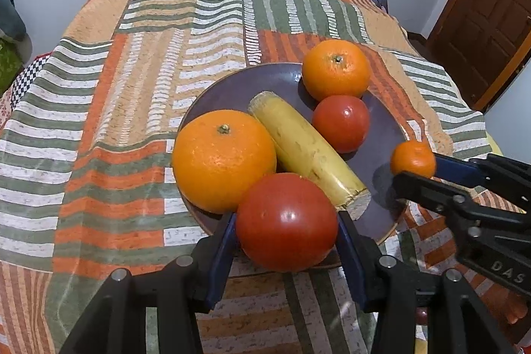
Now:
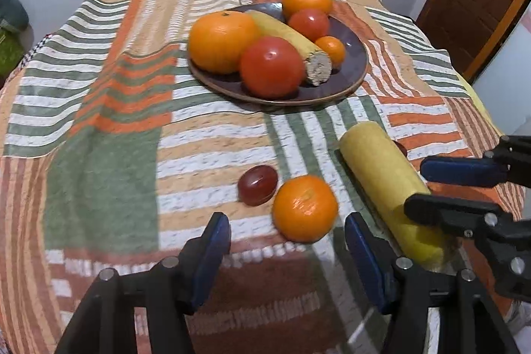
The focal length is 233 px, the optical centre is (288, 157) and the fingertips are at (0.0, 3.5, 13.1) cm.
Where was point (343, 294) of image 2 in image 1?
out of view
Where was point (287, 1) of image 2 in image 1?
[311, 73]
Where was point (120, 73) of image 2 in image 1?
[94, 183]
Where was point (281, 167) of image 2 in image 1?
[304, 349]
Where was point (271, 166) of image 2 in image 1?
out of view
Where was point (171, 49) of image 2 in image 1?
[155, 150]
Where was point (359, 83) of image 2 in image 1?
[401, 215]
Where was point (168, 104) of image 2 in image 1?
[159, 252]
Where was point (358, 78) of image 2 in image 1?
[400, 210]
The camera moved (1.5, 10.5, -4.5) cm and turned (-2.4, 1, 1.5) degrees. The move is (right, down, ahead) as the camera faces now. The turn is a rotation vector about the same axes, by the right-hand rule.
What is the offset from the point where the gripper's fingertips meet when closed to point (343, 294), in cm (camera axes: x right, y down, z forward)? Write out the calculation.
Same point in image 1: out of view, so can't triangulate
Estimated depth ≈ 11.1 cm
Right of the camera ≈ 3.1 cm
Down from the camera ≈ 7.6 cm
From the fingertips = (right, down, depth) - fingertips = (3.1, 7.6, 11.1) - (0.0, 3.5, 13.1) = (3.1, 4.1, -2.0) cm
Between the fingers? no
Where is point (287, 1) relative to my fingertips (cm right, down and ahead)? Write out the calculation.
Same point in image 1: (311, 73)
Lens distortion: too large to triangulate
Estimated depth ≈ 23.3 cm
Right of the camera ≈ 0.0 cm
Down from the camera ≈ -18.6 cm
From the fingertips = (right, down, depth) - fingertips = (0.0, -18.6, 23.3) - (0.0, 3.5, 13.1) = (0.0, -22.1, 10.2) cm
Between the fingers? no
